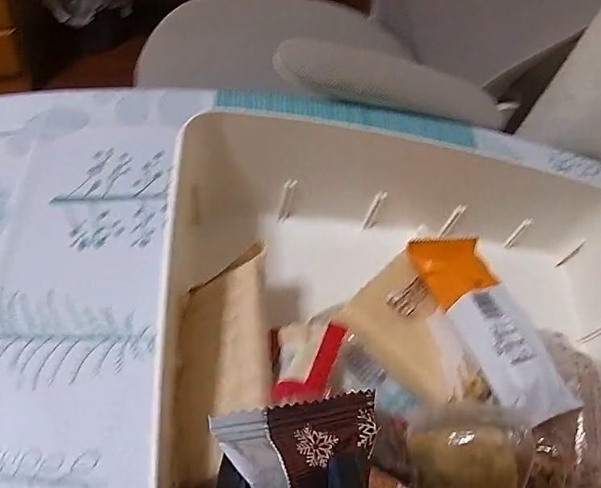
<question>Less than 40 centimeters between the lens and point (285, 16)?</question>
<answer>No</answer>
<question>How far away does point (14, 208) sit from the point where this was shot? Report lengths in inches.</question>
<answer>Roughly 11.7 inches.</answer>
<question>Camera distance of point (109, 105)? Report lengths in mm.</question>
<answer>360 millimeters from the camera.</answer>
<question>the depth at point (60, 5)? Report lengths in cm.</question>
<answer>Its depth is about 114.6 centimeters.</answer>
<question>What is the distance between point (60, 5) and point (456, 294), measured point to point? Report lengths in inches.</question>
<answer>I get 52.8 inches.</answer>
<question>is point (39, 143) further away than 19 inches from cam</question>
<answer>No</answer>
